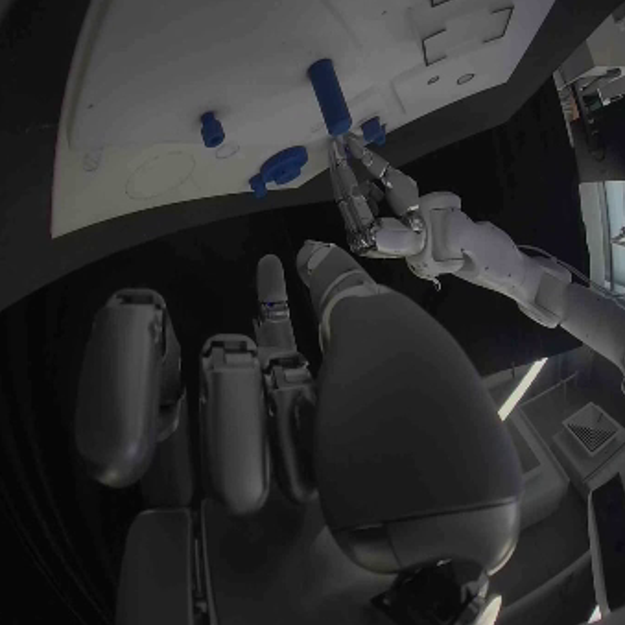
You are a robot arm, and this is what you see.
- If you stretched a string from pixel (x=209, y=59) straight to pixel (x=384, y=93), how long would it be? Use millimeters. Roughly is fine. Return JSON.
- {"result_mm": 186}
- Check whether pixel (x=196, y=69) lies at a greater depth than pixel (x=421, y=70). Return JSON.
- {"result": false}
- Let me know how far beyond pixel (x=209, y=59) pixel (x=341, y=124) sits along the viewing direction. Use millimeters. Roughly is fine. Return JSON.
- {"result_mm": 44}
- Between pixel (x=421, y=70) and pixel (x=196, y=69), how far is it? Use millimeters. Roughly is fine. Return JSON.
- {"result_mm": 195}
